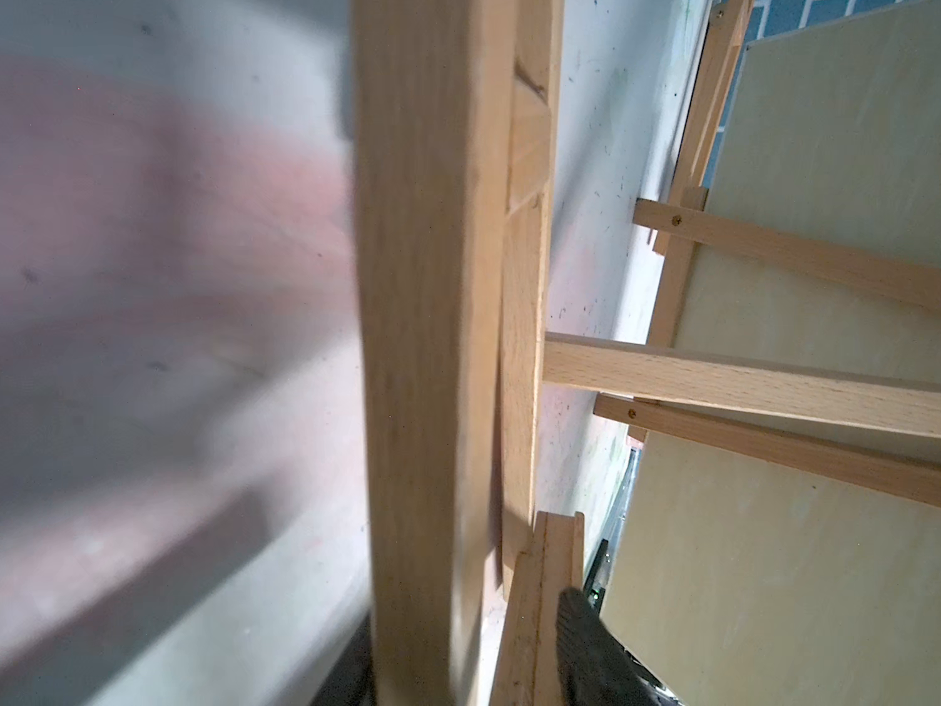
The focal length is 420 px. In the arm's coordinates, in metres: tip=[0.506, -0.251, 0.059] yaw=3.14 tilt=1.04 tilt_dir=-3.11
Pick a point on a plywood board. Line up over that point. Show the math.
Plywood board: at (908, 144)
Where the gripper would land: (344, 520)
Offset right in the image ≈ 0.259 m
Offset up in the image ≈ 0.086 m
Image right, in the arm's axes = (cos(yaw), sin(yaw)) = (cos(3.14), sin(3.14)) = (-1.000, 0.002)
Image up, in the arm's axes = (-sin(yaw), cos(yaw)) = (-0.002, -1.000)
Move = offset right × image right + offset up × image up = 0.259 × (-1.000, 0.002) + 0.086 × (-0.002, -1.000) = (-0.259, -0.085) m
Goal = tip + move = (0.506, -0.251) + (-0.259, -0.085) = (0.247, -0.336) m
Length of the move = √((-0.259)² + (-0.085)²) = 0.273 m
Lined up to begin with (within 0.02 m)? 0.273 ≥ 0.02, so no
